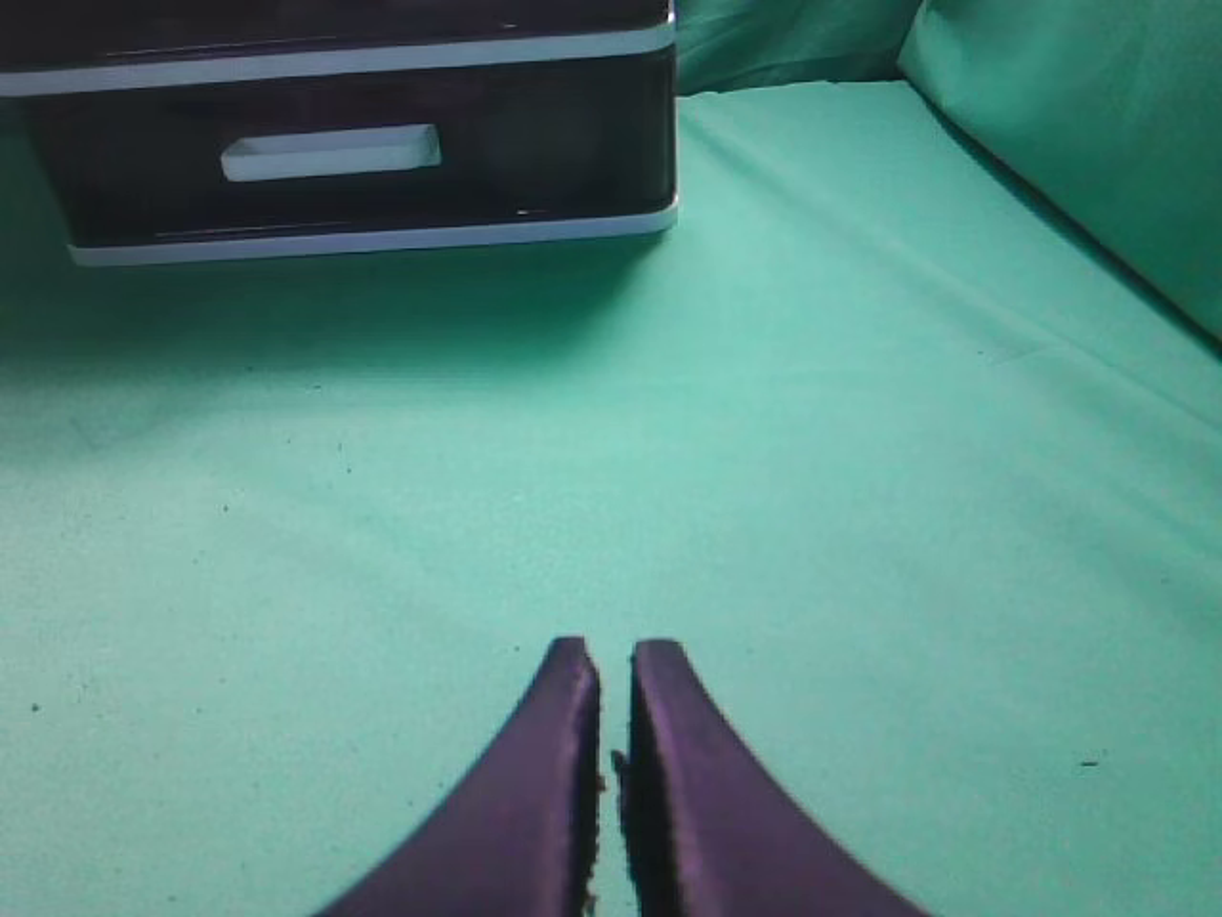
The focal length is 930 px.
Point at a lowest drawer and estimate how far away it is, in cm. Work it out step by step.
Location: (346, 161)
Edges: (39, 155), (673, 113)
Apparent size = sqrt((673 - 39)**2 + (155 - 113)**2) = 635 px
Real size ~ 31.6 cm
Distance = focal length * real size / apparent size = 930 * 31.6 / 635 = 46.3 cm
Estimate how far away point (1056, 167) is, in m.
0.468
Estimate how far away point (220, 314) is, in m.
0.457
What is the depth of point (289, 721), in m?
0.273
